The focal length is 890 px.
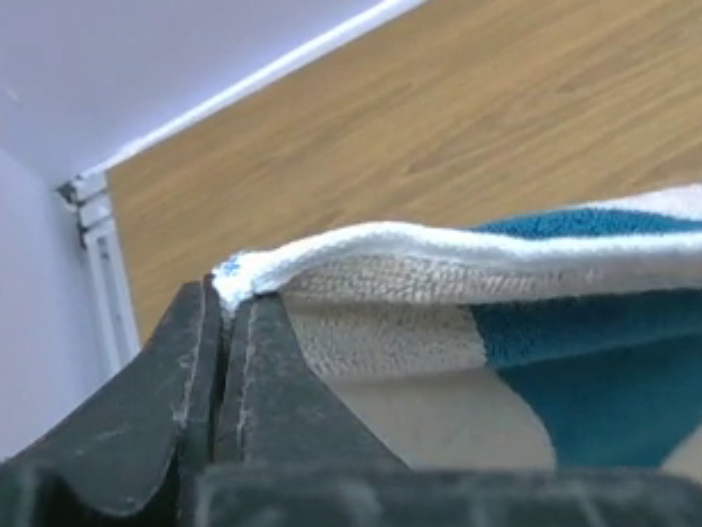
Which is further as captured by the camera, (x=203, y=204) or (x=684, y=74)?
(x=203, y=204)

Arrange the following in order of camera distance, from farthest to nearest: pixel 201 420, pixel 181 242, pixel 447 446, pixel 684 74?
pixel 181 242, pixel 684 74, pixel 447 446, pixel 201 420

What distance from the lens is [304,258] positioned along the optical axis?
143 millimetres

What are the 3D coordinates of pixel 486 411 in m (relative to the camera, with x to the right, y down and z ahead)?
(0.026, 0.029, 0.181)

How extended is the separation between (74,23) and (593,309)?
0.560 meters

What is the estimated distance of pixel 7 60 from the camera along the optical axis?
0.646 metres

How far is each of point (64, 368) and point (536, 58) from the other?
0.415 meters

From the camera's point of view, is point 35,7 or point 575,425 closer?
point 575,425

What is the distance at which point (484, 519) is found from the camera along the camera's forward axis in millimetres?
34

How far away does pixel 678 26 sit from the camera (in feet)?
2.057

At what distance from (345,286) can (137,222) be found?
0.589m

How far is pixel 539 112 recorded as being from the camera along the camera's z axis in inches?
24.93

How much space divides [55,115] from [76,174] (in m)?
0.074

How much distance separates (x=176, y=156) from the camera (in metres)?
0.731

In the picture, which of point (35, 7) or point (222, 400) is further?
point (35, 7)

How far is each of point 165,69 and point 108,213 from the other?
0.435 ft

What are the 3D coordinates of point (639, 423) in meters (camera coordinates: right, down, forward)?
(0.059, 0.033, 0.193)

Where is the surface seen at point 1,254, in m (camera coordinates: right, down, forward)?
(-0.257, -0.007, 0.635)

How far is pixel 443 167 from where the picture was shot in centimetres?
63.8

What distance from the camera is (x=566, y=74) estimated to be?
64.0 cm

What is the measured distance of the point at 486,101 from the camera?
25.63 inches

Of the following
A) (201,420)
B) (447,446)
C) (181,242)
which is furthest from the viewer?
(181,242)

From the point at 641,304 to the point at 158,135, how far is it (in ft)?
2.040
